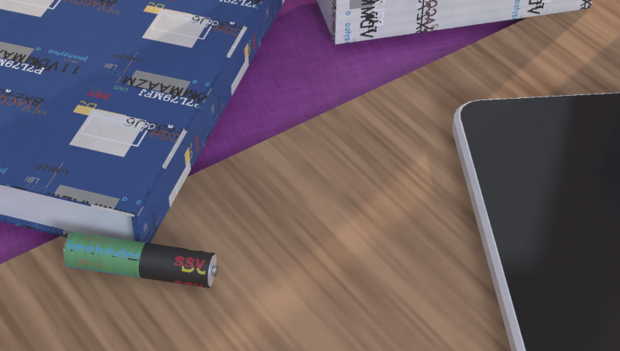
i need the depth for the point at column 569, row 207
Tell me briefly. -> Somewhere near 13.7 in.
So how far away from us is the battery at column 140, row 259 in this picture? Answer in a sentence. -> It's about 13.0 in away.
What's the camera depth reading for the point at column 101, row 82? Tell me briefly. -> Somewhere near 14.7 in.
Camera distance of the point at column 190, row 77? Tell me briefly. -> About 14.8 in.
How much distance separates the camera from the point at column 499, row 168? Tell me briefly. -> Roughly 14.2 in.
distance from camera to the point at column 124, row 52? Tell me briefly. -> 15.1 in, roughly.
Does the point at column 44, row 107 lie beyond 30 in of the camera? -> No.
How far are the battery at column 140, row 259 and the point at column 499, row 168 from each other? Tell me briefly. -> Roughly 4.6 in.
